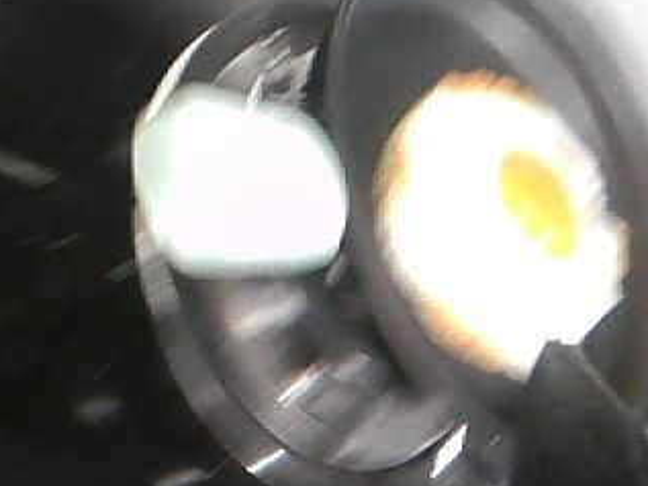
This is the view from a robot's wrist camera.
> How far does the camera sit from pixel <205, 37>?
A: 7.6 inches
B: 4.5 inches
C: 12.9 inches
C
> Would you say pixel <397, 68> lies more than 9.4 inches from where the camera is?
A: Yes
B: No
A
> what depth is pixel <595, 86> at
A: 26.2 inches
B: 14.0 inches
B
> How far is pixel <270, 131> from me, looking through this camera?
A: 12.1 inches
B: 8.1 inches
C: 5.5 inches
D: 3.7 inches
B
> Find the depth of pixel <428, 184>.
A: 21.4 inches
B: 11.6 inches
B
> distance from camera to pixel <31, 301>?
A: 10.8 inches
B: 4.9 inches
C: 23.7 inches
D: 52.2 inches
A
